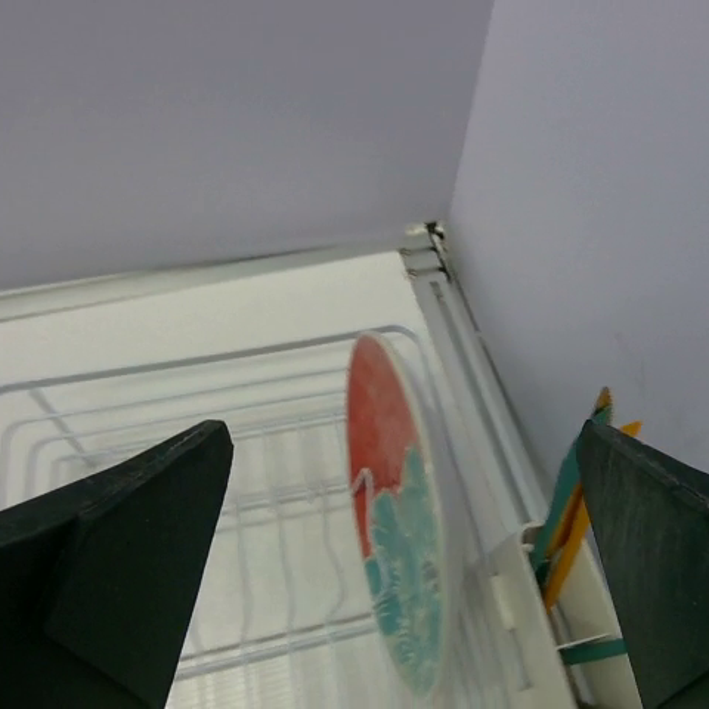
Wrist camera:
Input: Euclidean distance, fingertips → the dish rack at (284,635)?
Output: 0.336 metres
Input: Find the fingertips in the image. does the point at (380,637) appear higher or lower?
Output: lower
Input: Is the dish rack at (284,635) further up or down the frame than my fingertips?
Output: down
